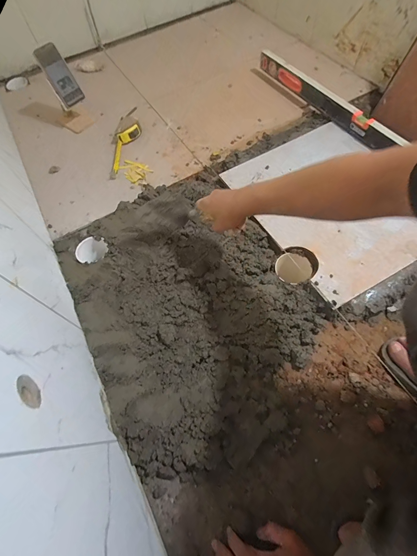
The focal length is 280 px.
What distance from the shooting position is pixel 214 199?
1.693 ft

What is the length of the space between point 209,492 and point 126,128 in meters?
1.048

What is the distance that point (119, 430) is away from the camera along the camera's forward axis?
1.772 feet

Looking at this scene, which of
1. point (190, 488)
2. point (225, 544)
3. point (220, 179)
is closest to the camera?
point (225, 544)

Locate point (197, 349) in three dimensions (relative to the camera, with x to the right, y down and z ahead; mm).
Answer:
(-25, 156, 612)

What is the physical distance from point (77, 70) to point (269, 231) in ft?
3.954

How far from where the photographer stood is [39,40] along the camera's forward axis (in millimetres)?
1245

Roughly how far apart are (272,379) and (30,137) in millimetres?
1154

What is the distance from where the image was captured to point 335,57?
1.128m

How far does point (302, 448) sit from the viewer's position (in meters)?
0.541

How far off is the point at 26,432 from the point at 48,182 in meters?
0.841

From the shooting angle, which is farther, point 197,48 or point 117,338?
point 197,48

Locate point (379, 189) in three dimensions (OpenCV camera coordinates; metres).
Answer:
(0.192, -0.100, 0.315)

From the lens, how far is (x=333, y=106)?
0.897 meters

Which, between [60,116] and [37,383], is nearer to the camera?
[37,383]

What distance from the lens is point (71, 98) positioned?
37.90 inches

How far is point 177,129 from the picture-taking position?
3.293 feet

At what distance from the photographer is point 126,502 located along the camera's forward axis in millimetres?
419

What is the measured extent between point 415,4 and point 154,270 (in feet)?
3.587

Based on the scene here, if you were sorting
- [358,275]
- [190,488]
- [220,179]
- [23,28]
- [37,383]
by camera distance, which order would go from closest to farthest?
[37,383]
[190,488]
[358,275]
[220,179]
[23,28]

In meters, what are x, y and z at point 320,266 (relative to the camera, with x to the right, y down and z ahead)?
(0.267, -0.027, 0.671)

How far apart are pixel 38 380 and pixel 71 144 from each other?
903 mm

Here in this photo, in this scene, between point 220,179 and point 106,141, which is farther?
point 106,141
